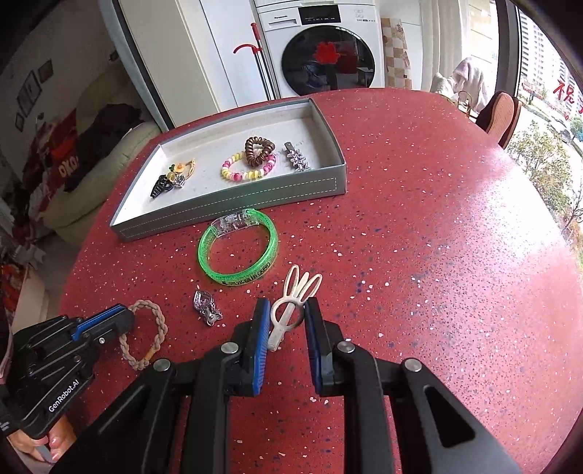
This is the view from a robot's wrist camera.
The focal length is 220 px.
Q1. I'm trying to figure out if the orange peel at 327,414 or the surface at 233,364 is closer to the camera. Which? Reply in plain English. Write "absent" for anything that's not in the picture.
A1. absent

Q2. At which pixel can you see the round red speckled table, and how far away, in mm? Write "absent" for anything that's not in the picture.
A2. 437,255, 159 millimetres

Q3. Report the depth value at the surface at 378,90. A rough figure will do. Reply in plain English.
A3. Roughly 376 millimetres.

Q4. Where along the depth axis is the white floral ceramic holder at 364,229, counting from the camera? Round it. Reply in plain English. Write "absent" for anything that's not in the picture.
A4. absent

